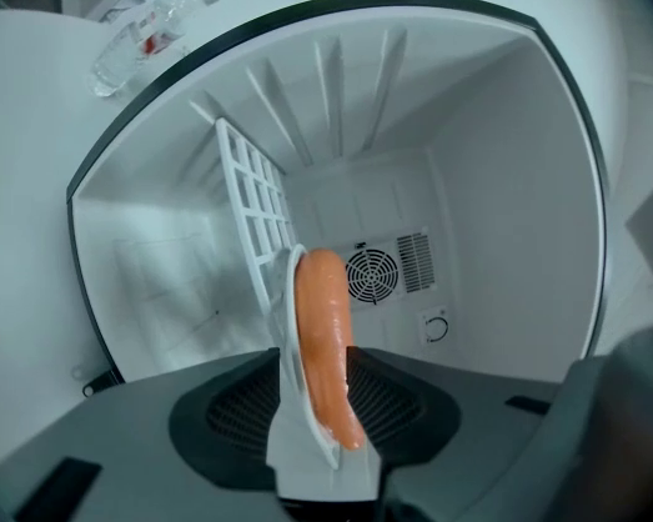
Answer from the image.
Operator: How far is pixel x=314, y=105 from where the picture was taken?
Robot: Depth: 4.7 in.
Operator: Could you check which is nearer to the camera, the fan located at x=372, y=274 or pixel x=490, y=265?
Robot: Pixel x=490, y=265.
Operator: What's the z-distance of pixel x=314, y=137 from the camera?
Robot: Estimated at 6.7 in.
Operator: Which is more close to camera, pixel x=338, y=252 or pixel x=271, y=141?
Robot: I'd say pixel x=271, y=141.
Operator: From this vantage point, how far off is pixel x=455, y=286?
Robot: It's 10.6 in away.
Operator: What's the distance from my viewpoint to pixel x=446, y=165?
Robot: Its depth is about 8.4 in.
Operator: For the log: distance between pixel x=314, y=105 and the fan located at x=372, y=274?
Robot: My estimate is 8.9 in.
